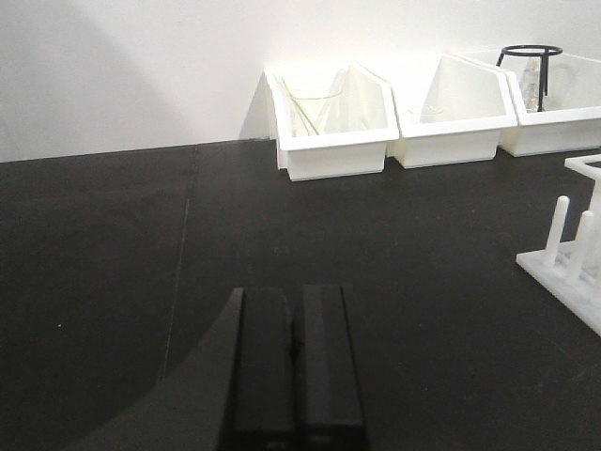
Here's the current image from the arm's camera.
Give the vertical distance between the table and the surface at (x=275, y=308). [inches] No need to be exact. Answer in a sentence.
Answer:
Its height is 7 inches.
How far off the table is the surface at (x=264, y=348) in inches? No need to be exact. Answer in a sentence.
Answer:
It's 7 inches up.
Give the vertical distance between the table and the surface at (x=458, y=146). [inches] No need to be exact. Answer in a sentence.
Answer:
Its height is 1 inch.
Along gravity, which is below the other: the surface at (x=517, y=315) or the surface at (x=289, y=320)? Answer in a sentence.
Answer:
It's the surface at (x=517, y=315).
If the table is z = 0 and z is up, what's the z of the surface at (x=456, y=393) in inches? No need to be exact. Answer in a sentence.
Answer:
It's 0 inches up.
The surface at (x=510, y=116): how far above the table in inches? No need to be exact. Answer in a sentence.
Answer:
It's 3 inches up.
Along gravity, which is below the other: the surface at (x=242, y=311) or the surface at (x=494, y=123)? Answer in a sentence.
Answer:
It's the surface at (x=494, y=123).
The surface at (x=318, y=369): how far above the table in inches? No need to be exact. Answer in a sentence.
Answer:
Its height is 8 inches.
